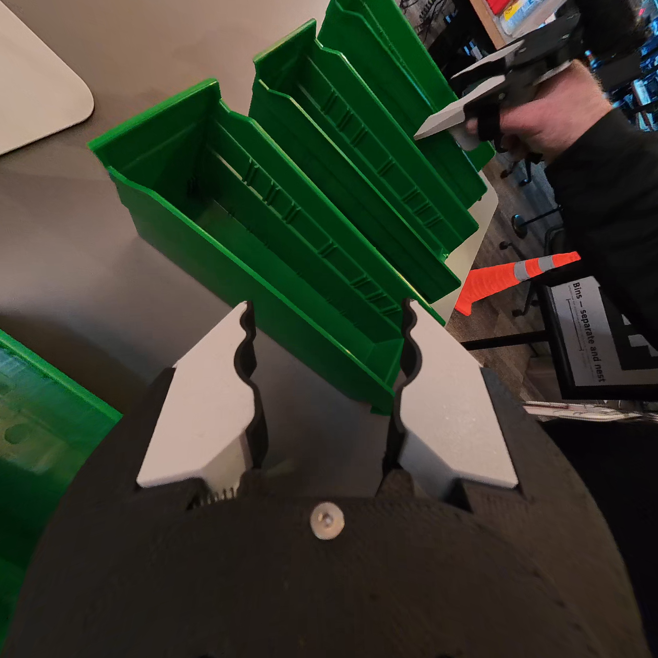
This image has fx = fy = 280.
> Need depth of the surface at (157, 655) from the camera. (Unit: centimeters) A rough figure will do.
Somewhere near 4 centimeters.
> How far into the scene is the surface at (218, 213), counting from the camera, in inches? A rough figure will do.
Around 11 inches.
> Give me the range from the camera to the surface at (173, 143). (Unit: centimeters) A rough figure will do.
Maybe 20 centimeters.
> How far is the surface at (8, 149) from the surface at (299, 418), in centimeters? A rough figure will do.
They're about 32 centimeters apart.
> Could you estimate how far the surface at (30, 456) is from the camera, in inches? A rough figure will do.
It's roughly 7 inches from the lens.
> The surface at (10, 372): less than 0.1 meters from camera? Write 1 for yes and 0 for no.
0
